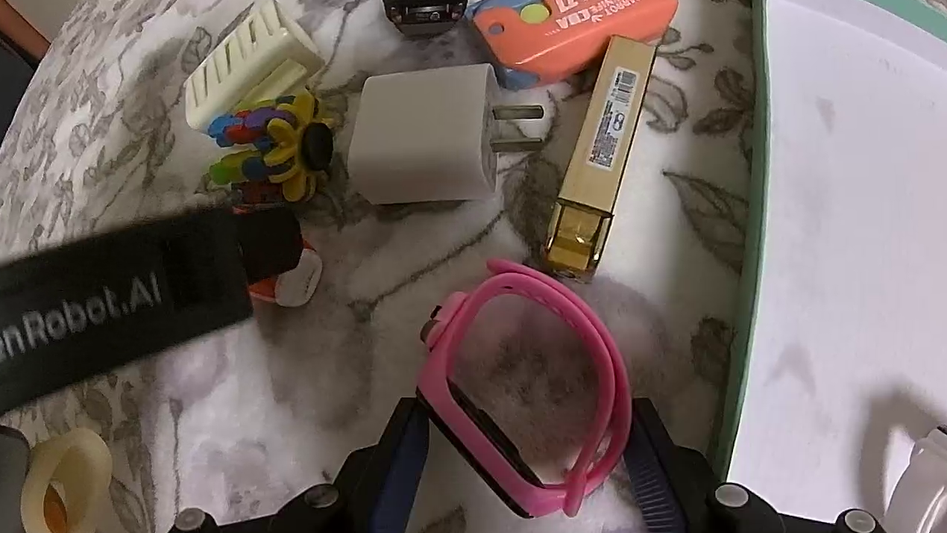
Estimate the distance between the camera and the watch seen at (470, 430). Measure in meters. Just the number.
Answer:
0.105
Quick check: width of the watch seen at (470, 430), in meters? Just the number.
Answer:
0.061
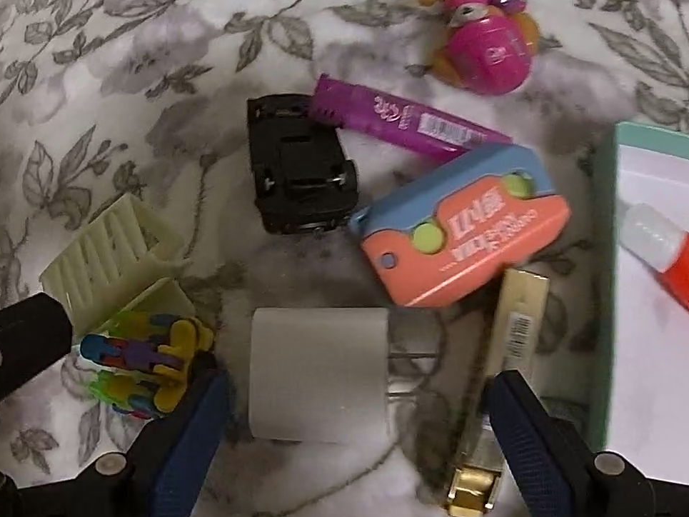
Estimate the distance between the camera and the black toy car. Measure in meters. Just the number.
Answer:
0.137
Quick check: width of the black toy car, in meters? Just the number.
Answer:
0.032
